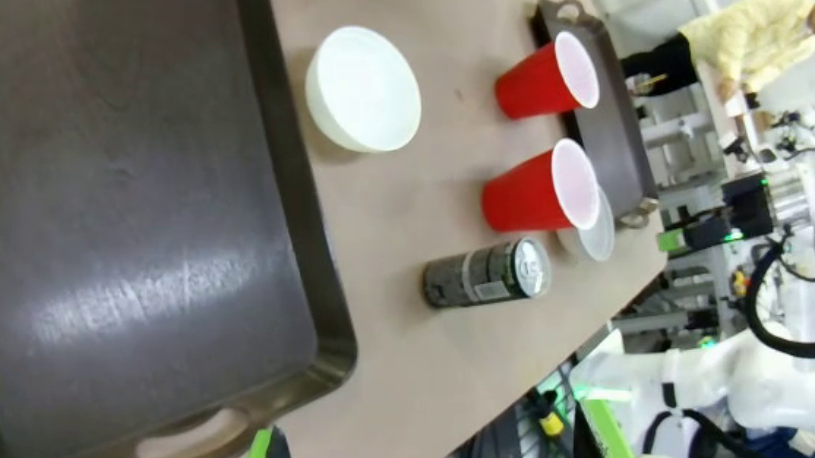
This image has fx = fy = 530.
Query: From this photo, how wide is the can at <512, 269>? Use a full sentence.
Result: The can at <512, 269> is approximately 5 cm in width.
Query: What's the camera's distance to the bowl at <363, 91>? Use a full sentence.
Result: By my estimate, the bowl at <363, 91> is 43 cm from the camera.
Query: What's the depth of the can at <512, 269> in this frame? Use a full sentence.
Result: The camera is separated from the can at <512, 269> by 42 cm.
